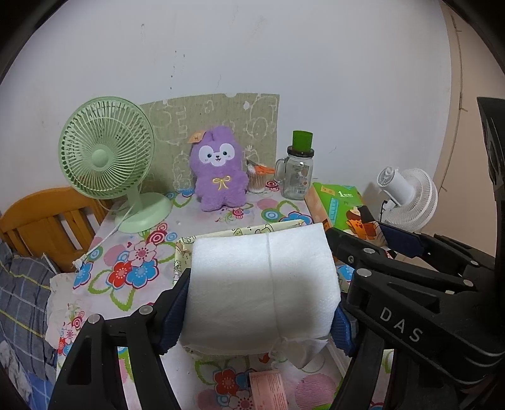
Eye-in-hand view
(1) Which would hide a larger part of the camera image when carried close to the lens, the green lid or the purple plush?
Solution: the purple plush
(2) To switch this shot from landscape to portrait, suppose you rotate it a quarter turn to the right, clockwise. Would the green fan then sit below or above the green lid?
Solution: above
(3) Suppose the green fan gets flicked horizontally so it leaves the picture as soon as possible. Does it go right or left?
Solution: left
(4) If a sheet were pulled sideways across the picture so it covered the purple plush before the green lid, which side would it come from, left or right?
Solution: left
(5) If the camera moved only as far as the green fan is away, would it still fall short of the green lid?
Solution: yes
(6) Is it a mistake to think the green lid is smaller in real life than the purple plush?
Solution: no
